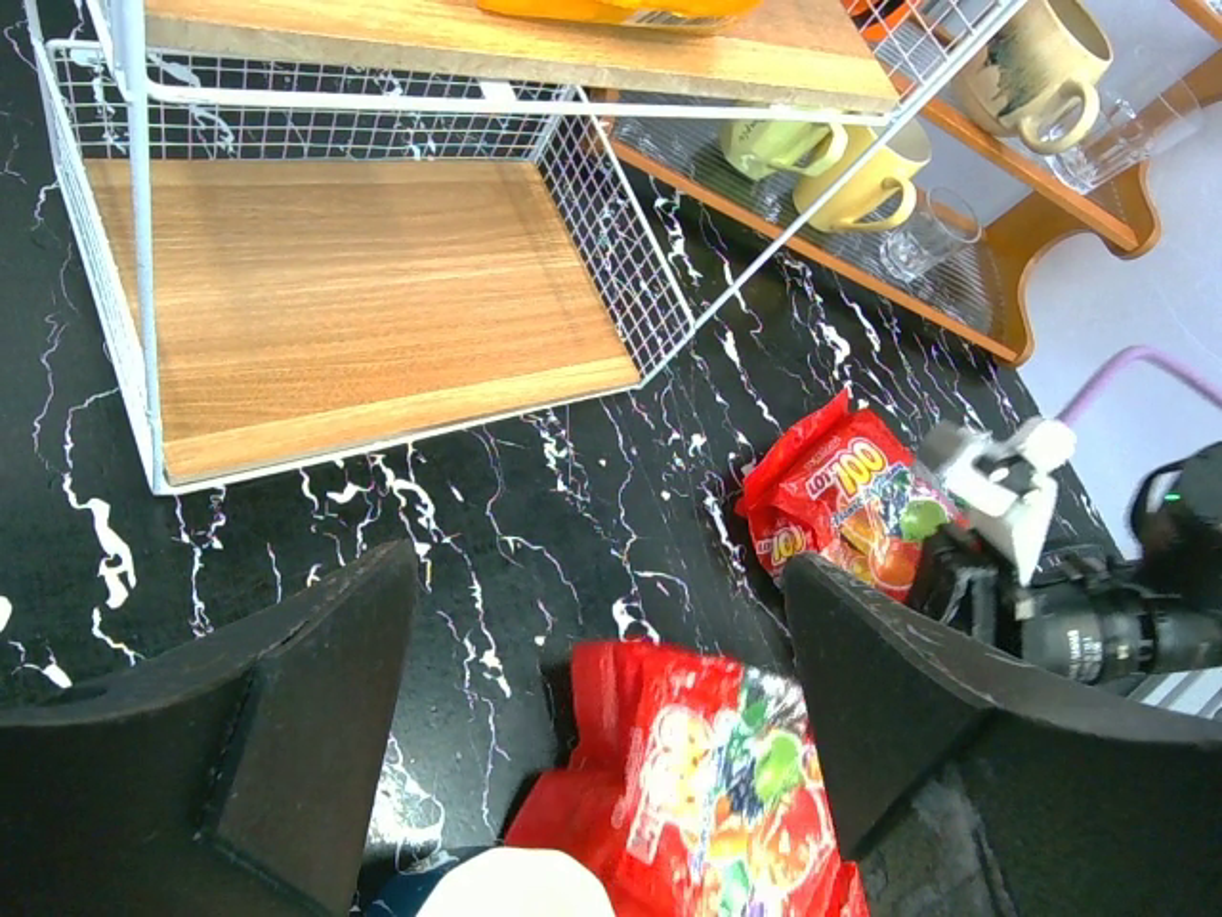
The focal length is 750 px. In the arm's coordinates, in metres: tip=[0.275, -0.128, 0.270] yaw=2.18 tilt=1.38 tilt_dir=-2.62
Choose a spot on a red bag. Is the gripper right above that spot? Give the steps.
Red bag: at (833, 491)
Where the gripper would land: (358, 735)
Error right in the picture: about 0.276 m
Error up in the picture: about 0.174 m
Picture right, in the arm's axes = (cos(yaw), sin(yaw)) = (cos(2.18), sin(2.18)) = (-0.572, 0.820)
Picture up, in the arm's axes = (-sin(yaw), cos(yaw)) = (-0.820, -0.572)
Move = error right * picture right + error up * picture up = 0.276 * (-0.572, 0.820) + 0.174 * (-0.820, -0.572) = (-0.301, 0.127) m
Goal = tip + move = (0.275, -0.128) + (-0.301, 0.127) = (-0.026, -0.001) m
Length of the move = sqrt((-0.301)^2 + 0.127^2) = 0.327 m
Lined up (within 0.02 m)? 0.327 >= 0.02, so no
